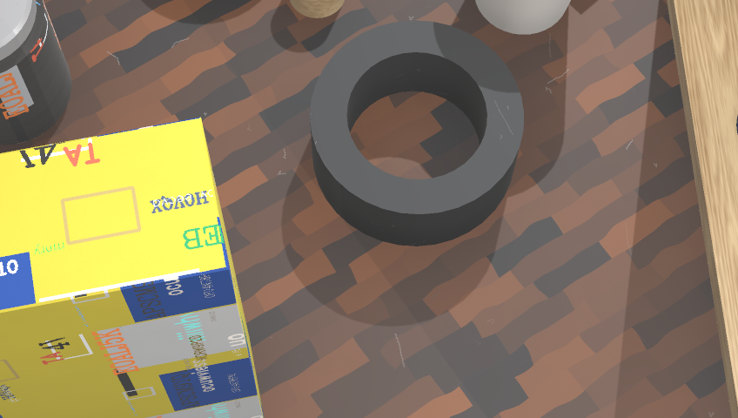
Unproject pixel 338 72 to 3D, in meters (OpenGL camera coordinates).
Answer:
(-0.016, 0.074, -0.815)

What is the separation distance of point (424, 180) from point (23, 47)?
0.220m

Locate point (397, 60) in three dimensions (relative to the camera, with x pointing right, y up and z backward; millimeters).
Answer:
(16, 82, -826)

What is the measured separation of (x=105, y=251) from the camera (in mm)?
530

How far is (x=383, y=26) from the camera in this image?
2.709 feet

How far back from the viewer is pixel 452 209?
0.786 metres

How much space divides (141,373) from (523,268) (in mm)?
274

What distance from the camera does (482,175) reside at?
0.793 metres

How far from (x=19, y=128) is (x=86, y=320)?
1.007 ft

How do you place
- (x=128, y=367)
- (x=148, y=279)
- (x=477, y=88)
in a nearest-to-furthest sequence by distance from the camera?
(x=148, y=279) → (x=128, y=367) → (x=477, y=88)

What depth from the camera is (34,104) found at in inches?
32.04

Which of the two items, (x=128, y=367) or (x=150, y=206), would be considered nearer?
(x=150, y=206)

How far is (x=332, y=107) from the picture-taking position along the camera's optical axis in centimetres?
80.7

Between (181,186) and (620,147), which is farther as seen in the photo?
(620,147)

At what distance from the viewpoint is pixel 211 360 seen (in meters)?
0.625

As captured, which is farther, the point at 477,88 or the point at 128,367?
the point at 477,88

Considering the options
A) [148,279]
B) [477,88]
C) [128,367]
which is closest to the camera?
[148,279]

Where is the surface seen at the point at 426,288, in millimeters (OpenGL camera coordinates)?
(32, -44, -820)

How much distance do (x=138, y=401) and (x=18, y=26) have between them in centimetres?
21.7

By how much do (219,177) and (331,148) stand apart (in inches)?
3.14

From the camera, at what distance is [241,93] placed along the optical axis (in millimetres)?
863

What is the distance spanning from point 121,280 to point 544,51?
41.5 centimetres

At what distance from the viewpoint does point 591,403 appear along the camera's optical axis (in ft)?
2.613
